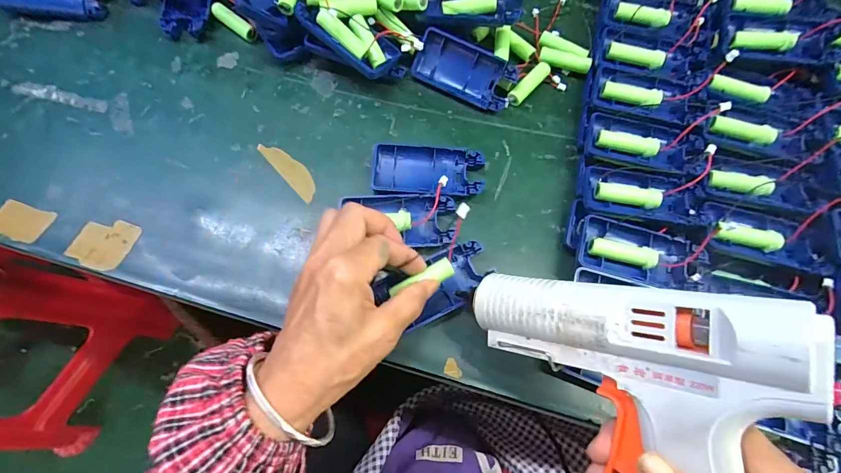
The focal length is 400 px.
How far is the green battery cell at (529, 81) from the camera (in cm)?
37.7
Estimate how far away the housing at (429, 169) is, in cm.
34.4
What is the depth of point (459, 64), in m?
0.363
